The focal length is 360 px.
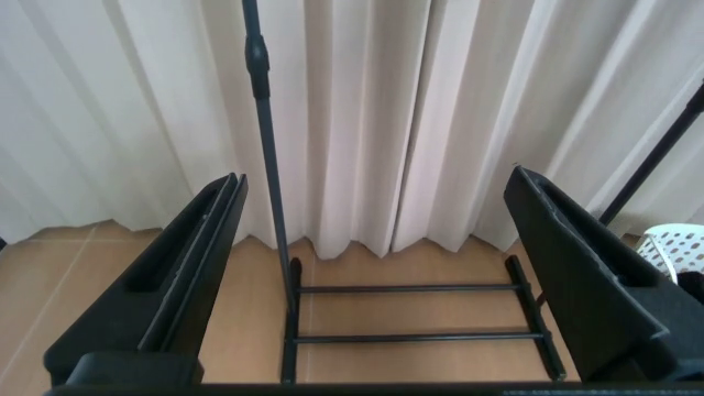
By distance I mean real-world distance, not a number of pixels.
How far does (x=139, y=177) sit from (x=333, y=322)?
2.479ft

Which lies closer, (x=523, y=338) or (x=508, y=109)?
(x=508, y=109)

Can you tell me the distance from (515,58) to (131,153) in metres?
1.022

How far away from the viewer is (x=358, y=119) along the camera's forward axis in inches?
37.18

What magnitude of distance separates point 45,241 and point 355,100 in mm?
1301

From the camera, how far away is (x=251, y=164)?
1.026 meters

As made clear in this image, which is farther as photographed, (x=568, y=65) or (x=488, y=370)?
(x=488, y=370)

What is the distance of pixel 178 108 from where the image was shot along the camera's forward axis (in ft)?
2.922

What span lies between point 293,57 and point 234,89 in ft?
0.554

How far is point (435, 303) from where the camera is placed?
1178mm

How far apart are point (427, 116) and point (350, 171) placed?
0.281 metres

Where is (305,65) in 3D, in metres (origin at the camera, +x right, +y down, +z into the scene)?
(-0.099, -0.303, 0.816)

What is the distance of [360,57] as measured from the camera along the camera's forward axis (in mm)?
818

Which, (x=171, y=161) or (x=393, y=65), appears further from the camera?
(x=171, y=161)

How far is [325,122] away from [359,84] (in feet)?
0.405

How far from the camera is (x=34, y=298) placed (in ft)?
3.813

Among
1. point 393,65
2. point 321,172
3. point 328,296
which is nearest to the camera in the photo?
point 393,65

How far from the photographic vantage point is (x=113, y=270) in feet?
4.103

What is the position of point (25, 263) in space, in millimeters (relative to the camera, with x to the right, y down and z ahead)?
(-1145, 230, 1264)

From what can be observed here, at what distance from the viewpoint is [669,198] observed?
46.08 inches

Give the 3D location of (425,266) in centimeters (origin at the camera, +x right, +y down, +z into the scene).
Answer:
(27.1, 24.1, 127.8)

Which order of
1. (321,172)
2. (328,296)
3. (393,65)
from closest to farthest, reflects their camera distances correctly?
1. (393,65)
2. (321,172)
3. (328,296)

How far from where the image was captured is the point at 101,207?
4.183ft
